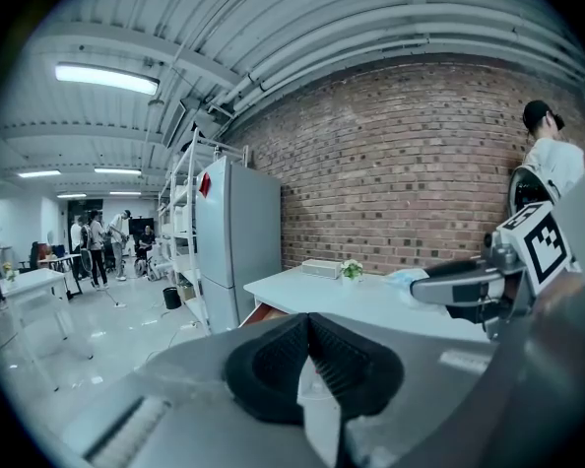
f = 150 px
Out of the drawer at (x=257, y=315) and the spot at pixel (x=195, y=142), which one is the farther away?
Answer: The spot at pixel (x=195, y=142)
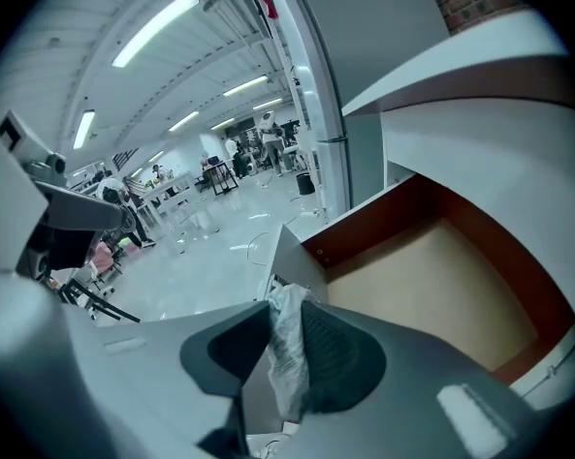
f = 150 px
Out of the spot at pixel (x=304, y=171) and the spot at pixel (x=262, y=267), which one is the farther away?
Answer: The spot at pixel (x=304, y=171)
